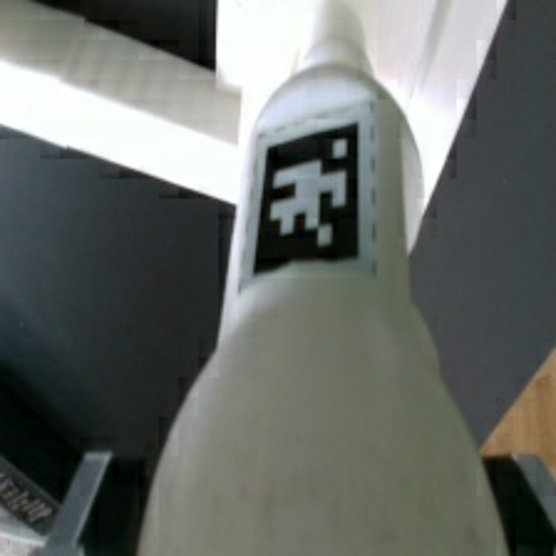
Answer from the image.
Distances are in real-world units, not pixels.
Checking: how far is pixel (460, 103) from pixel (470, 251)? 0.095 meters
Please report the distance between the lens and pixel (443, 45). 0.159 meters
Estimate the camera's range to pixel (460, 103). 0.169 meters
What is the depth value of pixel (26, 487)? 0.328 meters
